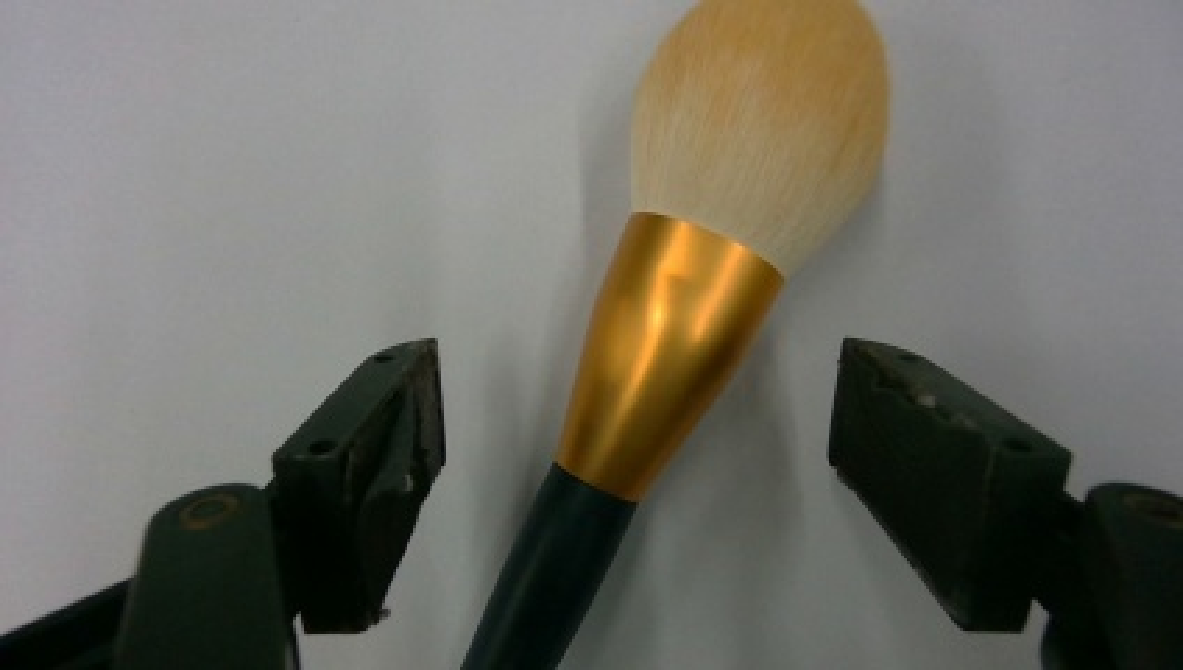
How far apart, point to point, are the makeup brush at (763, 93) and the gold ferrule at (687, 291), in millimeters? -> about 39 millimeters
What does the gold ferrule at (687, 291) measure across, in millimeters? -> about 28 millimeters
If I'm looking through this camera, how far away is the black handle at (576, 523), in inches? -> about 4.0 inches
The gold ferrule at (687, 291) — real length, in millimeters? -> about 52 millimeters
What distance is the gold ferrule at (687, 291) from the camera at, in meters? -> about 0.111 meters
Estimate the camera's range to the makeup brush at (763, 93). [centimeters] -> about 11.0 centimeters
